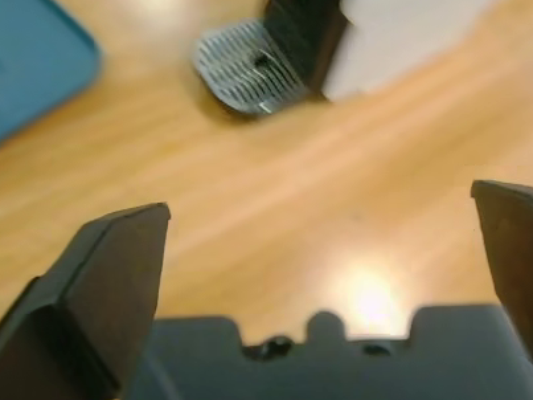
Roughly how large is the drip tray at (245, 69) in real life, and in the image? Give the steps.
Physical size: about 8.6 cm
Edge pixels: (217, 30), (275, 112)
Size in the image = sqrt((275 - 217)^2 + (112 - 30)^2) = 100 px
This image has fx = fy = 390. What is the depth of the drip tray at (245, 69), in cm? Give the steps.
Distance = focal length * physical size / size in the image = 390 * 8.6 / 100 = 33.5 cm
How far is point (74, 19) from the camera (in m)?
0.32
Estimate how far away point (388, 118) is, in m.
0.38
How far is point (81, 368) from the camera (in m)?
0.08
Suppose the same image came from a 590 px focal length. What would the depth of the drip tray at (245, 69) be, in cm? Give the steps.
Distance = focal length * physical size / size in the image = 590 * 8.6 / 100 = 50.7 cm
